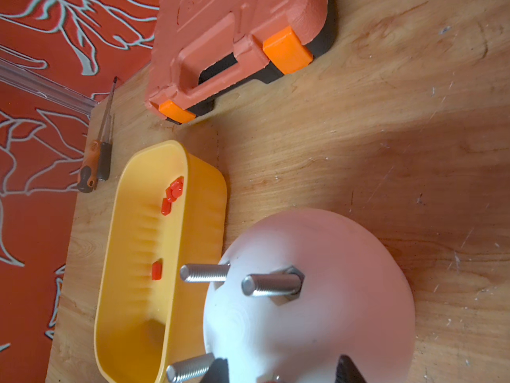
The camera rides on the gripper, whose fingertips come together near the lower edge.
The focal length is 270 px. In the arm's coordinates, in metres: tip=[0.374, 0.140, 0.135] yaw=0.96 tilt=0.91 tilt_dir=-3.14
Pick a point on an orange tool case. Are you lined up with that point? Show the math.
Orange tool case: at (205, 32)
Spot straight below the gripper: (304, 364)
Offset right in the picture ~ -0.153 m
Offset up in the picture ~ 0.283 m
Picture right, in the arm's axes = (cos(yaw), sin(yaw)) = (cos(0.96), sin(0.96)) = (0.574, 0.819)
Picture up, in the arm's axes = (-sin(yaw), cos(yaw)) = (-0.819, 0.574)
Move = offset right * picture right + offset up * picture up = -0.153 * (0.574, 0.819) + 0.283 * (-0.819, 0.574) = (-0.320, 0.037) m
Goal = tip + move = (0.374, 0.140) + (-0.320, 0.037) = (0.054, 0.177) m
Distance to move = sqrt((-0.320)**2 + 0.037**2) = 0.322 m
Lined up (within 0.02 m)? 0.322 >= 0.02, so no
